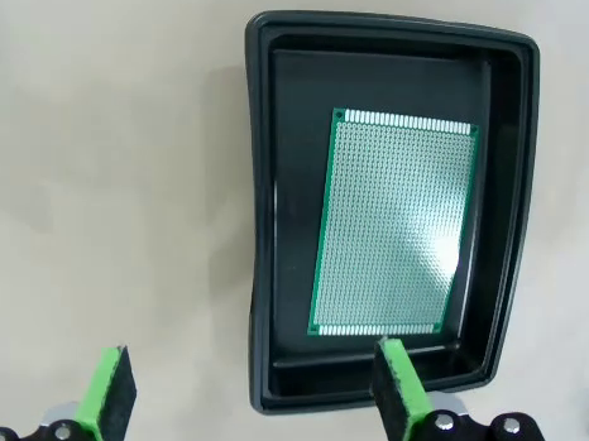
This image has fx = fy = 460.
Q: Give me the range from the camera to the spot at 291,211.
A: roughly 222 millimeters
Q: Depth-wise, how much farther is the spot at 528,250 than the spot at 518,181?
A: roughly 46 millimeters
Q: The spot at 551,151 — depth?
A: roughly 241 millimeters
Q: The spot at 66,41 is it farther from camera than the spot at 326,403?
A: no
